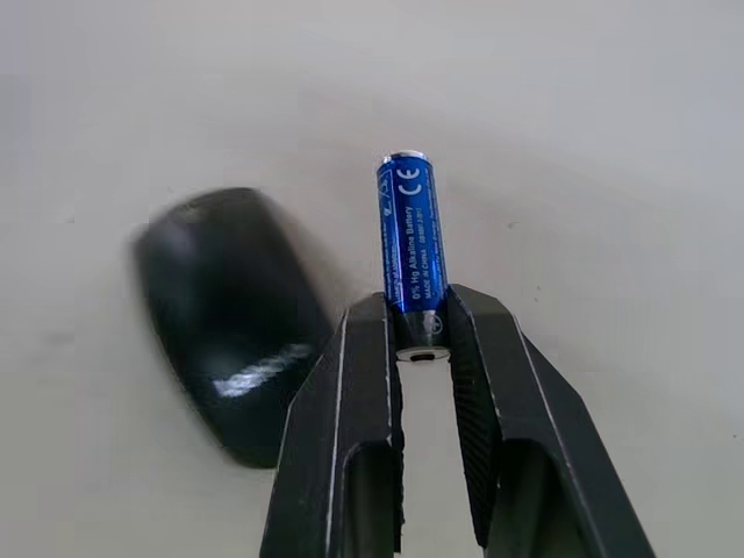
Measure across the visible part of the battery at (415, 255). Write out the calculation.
Actual size ≈ 1.3 cm
Edges: (382, 258), (442, 253)
Size in the image = √((442 - 382)² + (258 - 253)²) = 60 px
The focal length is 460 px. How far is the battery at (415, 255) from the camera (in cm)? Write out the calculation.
Distance = focal length · actual size / size in the image = 460 · 1.3 / 60 = 10.0 cm
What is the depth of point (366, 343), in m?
0.074
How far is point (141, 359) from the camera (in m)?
0.151
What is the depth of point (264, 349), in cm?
14.0
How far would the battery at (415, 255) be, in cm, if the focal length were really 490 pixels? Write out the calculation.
Distance = focal length · actual size / size in the image = 490 · 1.3 / 60 = 10.6 cm
